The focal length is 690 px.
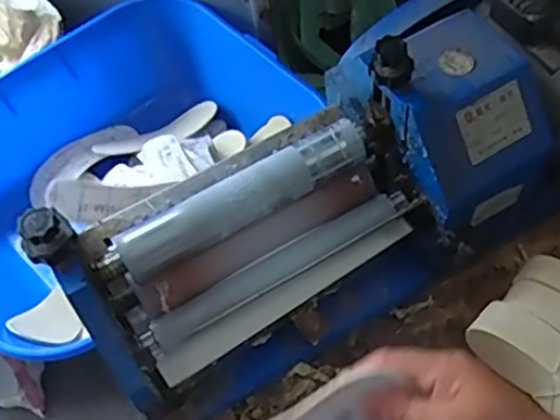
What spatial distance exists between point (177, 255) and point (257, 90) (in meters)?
0.633

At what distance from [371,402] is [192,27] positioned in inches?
36.63

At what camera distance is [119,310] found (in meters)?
0.699

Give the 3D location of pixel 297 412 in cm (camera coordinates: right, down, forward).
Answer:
(1.1, 12.5, 41.9)

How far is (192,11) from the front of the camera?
1189 millimetres

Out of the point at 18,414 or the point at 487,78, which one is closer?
the point at 487,78

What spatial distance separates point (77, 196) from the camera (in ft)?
3.212

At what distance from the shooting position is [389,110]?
678 mm

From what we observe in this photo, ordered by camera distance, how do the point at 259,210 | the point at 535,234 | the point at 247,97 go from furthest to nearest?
the point at 247,97, the point at 535,234, the point at 259,210

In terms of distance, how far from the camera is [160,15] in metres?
1.199

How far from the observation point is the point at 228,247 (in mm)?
692

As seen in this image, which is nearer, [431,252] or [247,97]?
[431,252]

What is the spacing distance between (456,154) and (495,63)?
0.336 ft

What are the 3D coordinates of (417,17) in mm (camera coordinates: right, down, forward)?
(158, -220, 794)

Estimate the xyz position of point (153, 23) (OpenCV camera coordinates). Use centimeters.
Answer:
(-21.3, -31.6, 120.8)

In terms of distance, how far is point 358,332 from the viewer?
77.1cm

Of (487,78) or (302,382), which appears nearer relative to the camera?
(487,78)

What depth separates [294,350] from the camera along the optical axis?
724 millimetres

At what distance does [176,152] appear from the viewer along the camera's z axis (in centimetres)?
111.3

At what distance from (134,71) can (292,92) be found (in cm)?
29.6

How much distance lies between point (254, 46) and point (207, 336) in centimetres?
65.1

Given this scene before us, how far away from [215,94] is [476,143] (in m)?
0.685

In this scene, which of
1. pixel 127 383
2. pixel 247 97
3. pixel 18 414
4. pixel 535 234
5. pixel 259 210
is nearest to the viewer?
pixel 127 383
